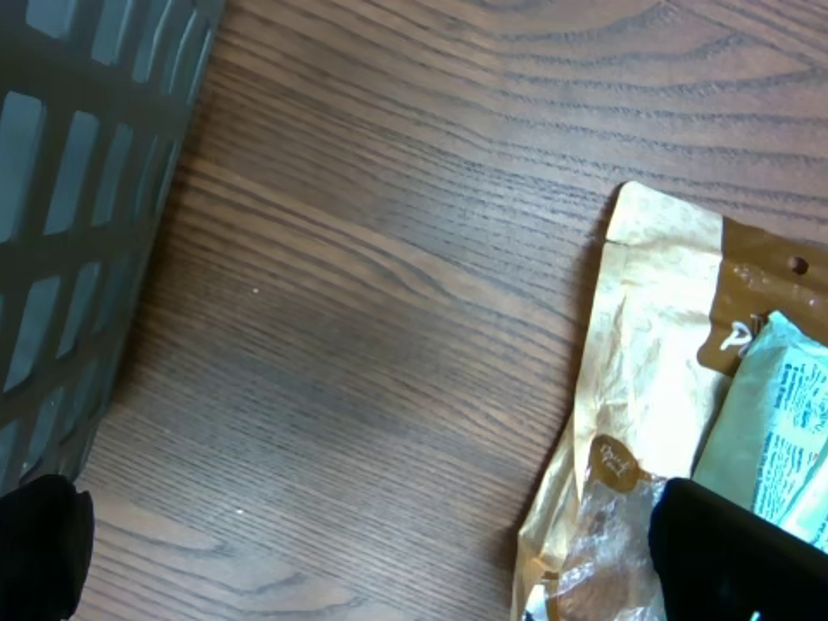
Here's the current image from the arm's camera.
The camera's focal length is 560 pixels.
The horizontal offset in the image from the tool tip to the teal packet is 6 in right.
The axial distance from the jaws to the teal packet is 3 in.
